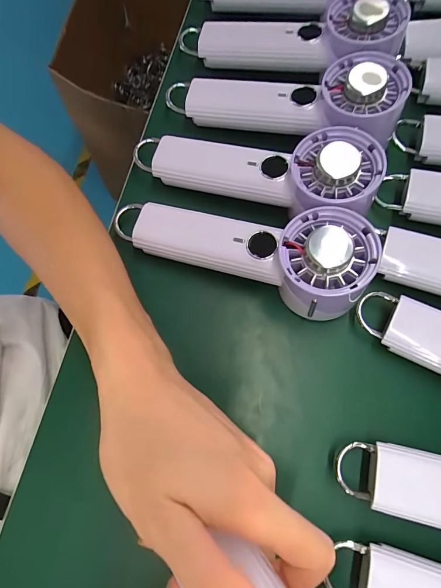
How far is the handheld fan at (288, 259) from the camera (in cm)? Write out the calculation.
Opposite edges: (118, 235), (381, 240)
Physical size: about 19.8 cm
Size in the image = sqrt((381 - 118)^2 + (240 - 235)^2) = 263 px
Focal length: about 340 px
Depth = focal length * physical size / size in the image = 340 * 19.8 / 263 = 25.6 cm
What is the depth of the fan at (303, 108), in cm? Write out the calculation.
Opposite edges: (172, 85), (401, 113)
Physical size: about 19.6 cm
Size in the image = sqrt((401 - 172)^2 + (113 - 85)^2) = 231 px
Depth = focal length * physical size / size in the image = 340 * 19.6 / 231 = 28.8 cm
